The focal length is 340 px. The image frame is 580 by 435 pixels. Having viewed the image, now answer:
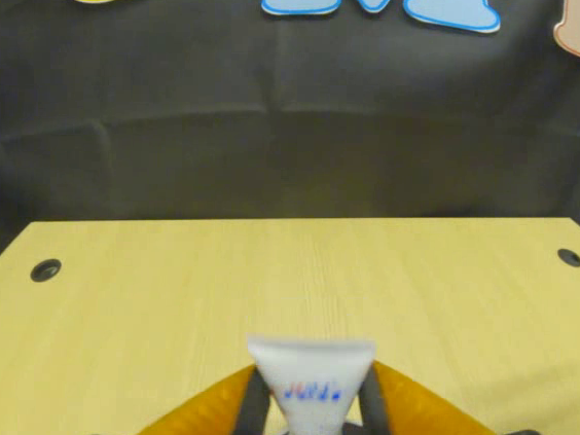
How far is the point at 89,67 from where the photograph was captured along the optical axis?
1.575 feet

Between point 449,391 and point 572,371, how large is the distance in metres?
0.184

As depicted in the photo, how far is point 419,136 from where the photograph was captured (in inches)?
21.75

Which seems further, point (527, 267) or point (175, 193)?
point (175, 193)

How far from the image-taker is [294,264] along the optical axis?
475 millimetres

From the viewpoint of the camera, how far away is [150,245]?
0.519 meters

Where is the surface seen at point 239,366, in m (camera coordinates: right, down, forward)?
(-0.056, 0.175, 0.308)

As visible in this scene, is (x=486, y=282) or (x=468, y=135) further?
(x=468, y=135)

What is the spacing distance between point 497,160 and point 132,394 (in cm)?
74.4

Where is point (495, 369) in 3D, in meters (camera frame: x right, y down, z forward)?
(0.229, 0.194, 0.280)

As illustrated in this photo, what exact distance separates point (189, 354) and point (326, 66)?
52.2 centimetres

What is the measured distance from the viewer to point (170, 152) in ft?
1.851

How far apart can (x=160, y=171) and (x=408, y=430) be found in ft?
1.970

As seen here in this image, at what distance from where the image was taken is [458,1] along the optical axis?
16.54 inches

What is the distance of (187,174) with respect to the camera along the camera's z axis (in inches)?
22.96

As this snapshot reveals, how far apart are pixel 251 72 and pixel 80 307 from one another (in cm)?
48.9

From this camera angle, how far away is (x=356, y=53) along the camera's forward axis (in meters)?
0.490

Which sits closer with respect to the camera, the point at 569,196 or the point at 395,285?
the point at 395,285

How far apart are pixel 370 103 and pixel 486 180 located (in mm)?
305

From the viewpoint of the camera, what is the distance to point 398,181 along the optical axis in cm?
59.1

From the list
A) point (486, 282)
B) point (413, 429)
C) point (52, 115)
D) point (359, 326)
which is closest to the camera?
point (413, 429)

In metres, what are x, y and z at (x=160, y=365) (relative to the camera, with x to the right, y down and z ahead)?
(-0.142, 0.177, 0.300)

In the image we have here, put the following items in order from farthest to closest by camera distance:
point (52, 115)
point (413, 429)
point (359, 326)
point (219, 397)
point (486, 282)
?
1. point (52, 115)
2. point (486, 282)
3. point (359, 326)
4. point (219, 397)
5. point (413, 429)
